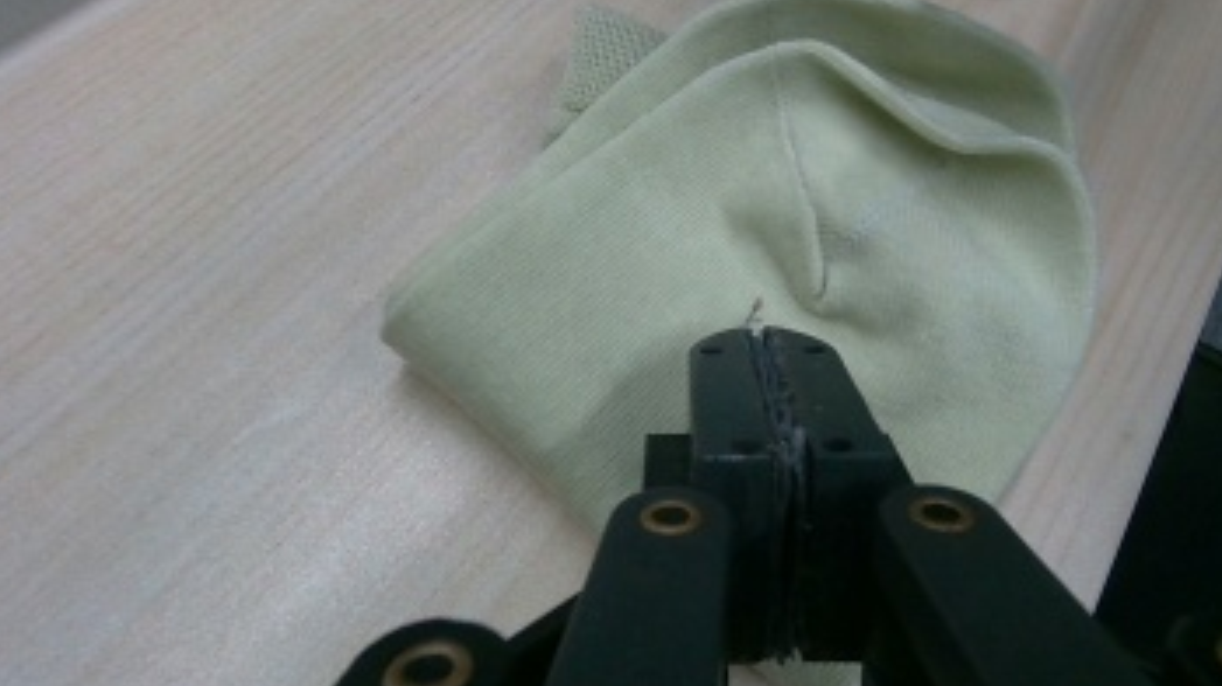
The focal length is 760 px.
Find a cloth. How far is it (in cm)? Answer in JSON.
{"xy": [796, 131], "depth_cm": 11.6}
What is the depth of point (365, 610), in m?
0.100
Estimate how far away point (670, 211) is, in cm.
11.0
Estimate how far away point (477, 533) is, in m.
0.107
